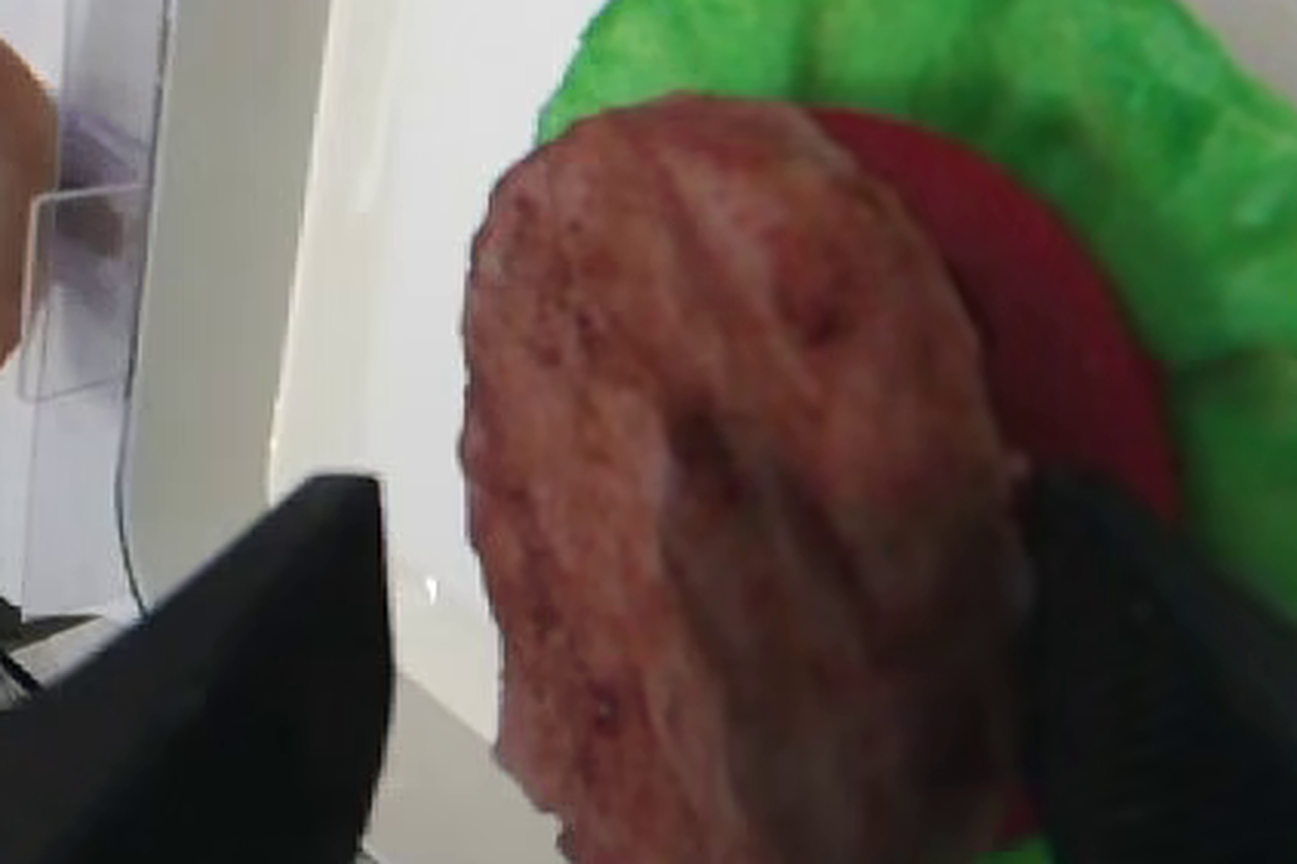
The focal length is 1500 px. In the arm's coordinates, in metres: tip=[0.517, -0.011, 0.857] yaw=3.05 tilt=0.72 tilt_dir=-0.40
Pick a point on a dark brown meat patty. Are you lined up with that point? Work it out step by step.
Dark brown meat patty: at (736, 456)
Going straight down, the gripper lands at: (700, 569)
Error right in the picture ≈ 0.004 m
Error up in the picture ≈ 0.010 m
Picture right, in the arm's axes = (cos(yaw), sin(yaw)) = (cos(3.05), sin(3.05)) = (-0.996, 0.091)
Picture up, in the arm's axes = (-sin(yaw), cos(yaw)) = (-0.091, -0.996)
Move = error right × picture right + error up × picture up = 0.004 × (-0.996, 0.091) + 0.010 × (-0.091, -0.996) = (-0.005, -0.010) m
Target = tip + move = (0.517, -0.011) + (-0.005, -0.010) = (0.512, -0.021) m
Length of the move = √((-0.005)² + (-0.010)²) = 0.011 m
Lined up (within 0.02 m)? 0.011 < 0.02, so yes
